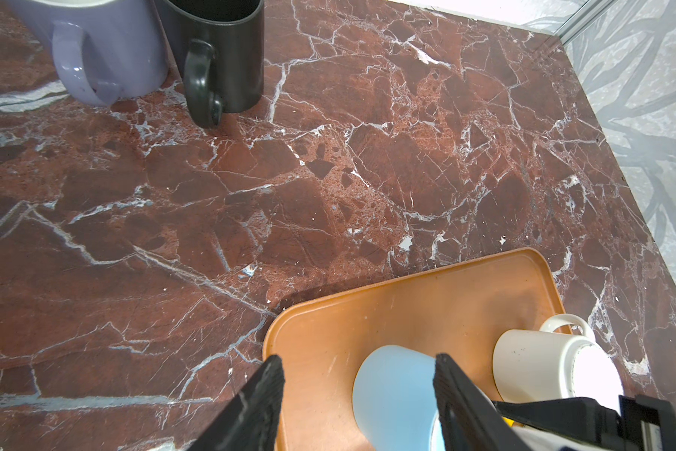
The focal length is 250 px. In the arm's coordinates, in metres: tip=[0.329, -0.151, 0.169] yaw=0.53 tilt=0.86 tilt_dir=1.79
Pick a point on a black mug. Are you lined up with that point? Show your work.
Black mug: at (214, 30)
Spot straight below the gripper: (299, 342)
Offset right in the image ≈ -0.091 m
Offset up in the image ≈ 0.207 m
Image right, in the arm's axes = (cos(yaw), sin(yaw)) = (cos(0.53), sin(0.53)) = (0.863, 0.506)
Image up, in the arm's axes = (-sin(yaw), cos(yaw)) = (-0.506, 0.863)
Move = offset right × image right + offset up × image up = -0.091 × (0.863, 0.506) + 0.207 × (-0.506, 0.863) = (-0.183, 0.133) m
Goal = tip + move = (0.329, -0.151) + (-0.183, 0.133) = (0.146, -0.018) m
Length of the move = √((-0.183)² + 0.133²) = 0.226 m
Lined up (within 0.02 m)? 0.226 ≥ 0.02, so no
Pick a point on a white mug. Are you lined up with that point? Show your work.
White mug: at (546, 365)
Spot straight below the gripper: (299, 342)
Offset right in the image ≈ 0.227 m
Offset up in the image ≈ -0.023 m
Image right, in the arm's axes = (cos(yaw), sin(yaw)) = (cos(0.53), sin(0.53)) = (0.863, 0.506)
Image up, in the arm's axes = (-sin(yaw), cos(yaw)) = (-0.506, 0.863)
Move = offset right × image right + offset up × image up = 0.227 × (0.863, 0.506) + (-0.023) × (-0.506, 0.863) = (0.208, 0.095) m
Goal = tip + move = (0.329, -0.151) + (0.208, 0.095) = (0.537, -0.056) m
Length of the move = √(0.208² + 0.095²) = 0.229 m
Lined up (within 0.02 m)? 0.229 ≥ 0.02, so no
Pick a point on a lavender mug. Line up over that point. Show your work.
Lavender mug: at (103, 41)
Spot straight below the gripper: (299, 342)
Offset right in the image ≈ -0.166 m
Offset up in the image ≈ 0.199 m
Image right, in the arm's axes = (cos(yaw), sin(yaw)) = (cos(0.53), sin(0.53)) = (0.863, 0.506)
Image up, in the arm's axes = (-sin(yaw), cos(yaw)) = (-0.506, 0.863)
Move = offset right × image right + offset up × image up = -0.166 × (0.863, 0.506) + 0.199 × (-0.506, 0.863) = (-0.244, 0.088) m
Goal = tip + move = (0.329, -0.151) + (-0.244, 0.088) = (0.085, -0.063) m
Length of the move = √((-0.244)² + 0.088²) = 0.259 m
Lined up before the move (within 0.02 m)? 0.259 ≥ 0.02, so no
